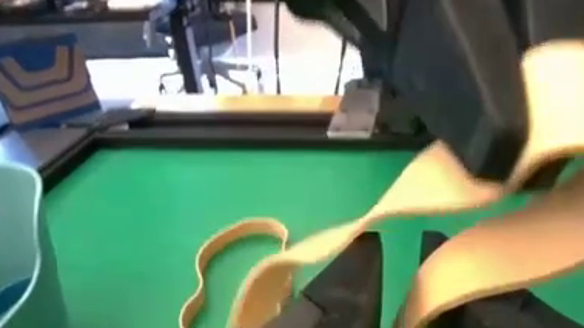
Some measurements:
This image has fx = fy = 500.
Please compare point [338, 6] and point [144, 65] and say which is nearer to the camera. Point [338, 6]
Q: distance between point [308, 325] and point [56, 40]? About 9.9 feet
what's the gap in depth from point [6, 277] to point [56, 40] About 7.8 feet
